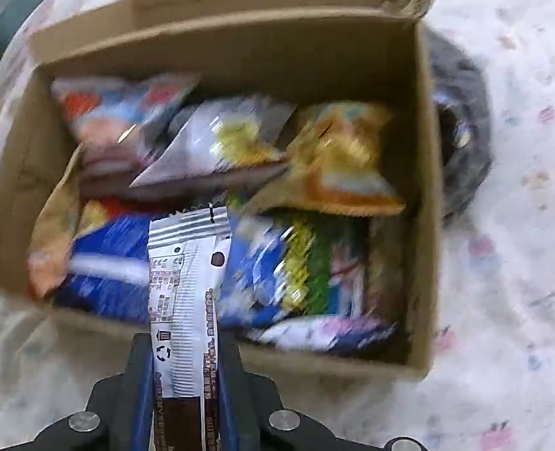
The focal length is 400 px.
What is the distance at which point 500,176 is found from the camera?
27.0cm

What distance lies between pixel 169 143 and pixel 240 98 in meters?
0.058

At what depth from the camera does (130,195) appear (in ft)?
0.847

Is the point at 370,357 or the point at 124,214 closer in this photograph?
the point at 370,357

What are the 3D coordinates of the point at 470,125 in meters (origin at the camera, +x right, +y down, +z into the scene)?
(0.135, -0.067, 0.247)

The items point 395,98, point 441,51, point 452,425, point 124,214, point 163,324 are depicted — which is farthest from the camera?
point 441,51

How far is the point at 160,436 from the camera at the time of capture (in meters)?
0.096

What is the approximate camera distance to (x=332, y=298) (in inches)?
9.09

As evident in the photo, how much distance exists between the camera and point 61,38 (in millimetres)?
286

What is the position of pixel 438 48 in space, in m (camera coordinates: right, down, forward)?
(0.143, -0.146, 0.296)

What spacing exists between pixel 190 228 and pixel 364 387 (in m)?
0.163

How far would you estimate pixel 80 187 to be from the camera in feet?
0.847

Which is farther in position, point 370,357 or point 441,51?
point 441,51

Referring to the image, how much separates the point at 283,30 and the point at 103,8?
0.778 feet

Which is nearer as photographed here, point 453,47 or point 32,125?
point 32,125

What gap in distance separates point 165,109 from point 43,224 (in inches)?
4.45

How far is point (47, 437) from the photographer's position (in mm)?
62

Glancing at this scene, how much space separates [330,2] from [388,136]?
18.4 cm

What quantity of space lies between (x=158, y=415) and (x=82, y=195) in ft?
0.688

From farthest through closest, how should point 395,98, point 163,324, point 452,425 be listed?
point 395,98 → point 452,425 → point 163,324

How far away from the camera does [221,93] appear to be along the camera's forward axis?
0.933ft

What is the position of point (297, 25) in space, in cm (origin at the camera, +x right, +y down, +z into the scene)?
(1.7, -11.5, 21.2)

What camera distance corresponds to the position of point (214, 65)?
25.4 cm
